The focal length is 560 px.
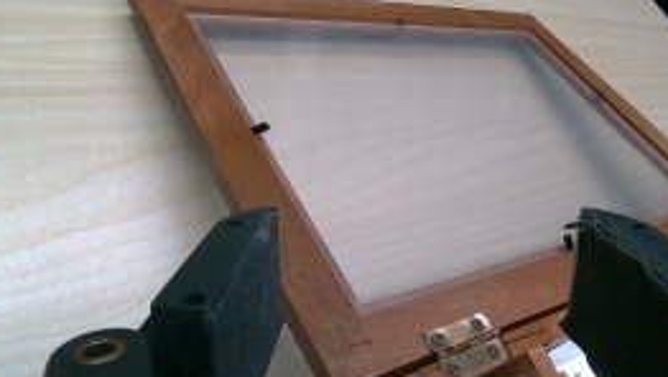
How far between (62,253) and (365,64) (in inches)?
6.93

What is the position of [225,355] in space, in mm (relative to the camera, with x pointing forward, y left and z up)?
(70, 14, -21)

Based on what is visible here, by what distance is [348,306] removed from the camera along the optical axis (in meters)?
0.15

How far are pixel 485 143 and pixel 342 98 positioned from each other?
8.3 cm

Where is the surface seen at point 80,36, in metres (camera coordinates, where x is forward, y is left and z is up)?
(0.234, 0.100, 0.060)

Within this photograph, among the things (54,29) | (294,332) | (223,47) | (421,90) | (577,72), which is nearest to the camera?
(294,332)

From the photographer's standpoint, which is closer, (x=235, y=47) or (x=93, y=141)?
(x=93, y=141)

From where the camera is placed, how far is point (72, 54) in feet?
0.74

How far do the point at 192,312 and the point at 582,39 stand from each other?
0.44 metres

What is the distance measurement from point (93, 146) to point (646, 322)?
7.40 inches

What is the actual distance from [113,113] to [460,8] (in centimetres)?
21.8

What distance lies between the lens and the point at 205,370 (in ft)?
0.22

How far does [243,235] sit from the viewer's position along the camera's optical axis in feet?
0.29

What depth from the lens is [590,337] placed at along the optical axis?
89 millimetres

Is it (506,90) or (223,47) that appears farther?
(506,90)

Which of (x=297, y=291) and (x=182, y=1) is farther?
(x=182, y=1)

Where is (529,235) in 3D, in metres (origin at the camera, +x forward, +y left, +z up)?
(0.266, -0.097, -0.023)

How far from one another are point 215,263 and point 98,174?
0.452 feet

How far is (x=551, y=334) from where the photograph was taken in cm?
16.8

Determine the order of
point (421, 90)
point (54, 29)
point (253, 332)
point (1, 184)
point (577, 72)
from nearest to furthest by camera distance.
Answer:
1. point (253, 332)
2. point (1, 184)
3. point (54, 29)
4. point (421, 90)
5. point (577, 72)

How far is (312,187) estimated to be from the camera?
0.23 m

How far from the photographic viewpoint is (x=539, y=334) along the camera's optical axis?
0.17 metres

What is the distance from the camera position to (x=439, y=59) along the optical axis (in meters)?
0.33
